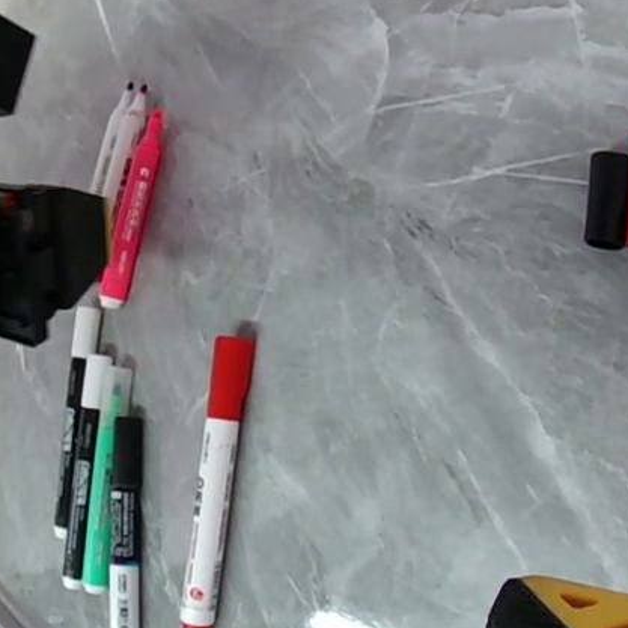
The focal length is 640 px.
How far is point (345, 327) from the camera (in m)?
0.263
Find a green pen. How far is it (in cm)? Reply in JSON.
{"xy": [97, 567], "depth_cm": 33.6}
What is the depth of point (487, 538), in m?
0.200
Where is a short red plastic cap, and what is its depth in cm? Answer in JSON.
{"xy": [234, 350], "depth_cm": 29.1}
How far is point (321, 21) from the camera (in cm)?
30.3
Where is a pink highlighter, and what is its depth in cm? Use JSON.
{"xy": [146, 155], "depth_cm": 37.6}
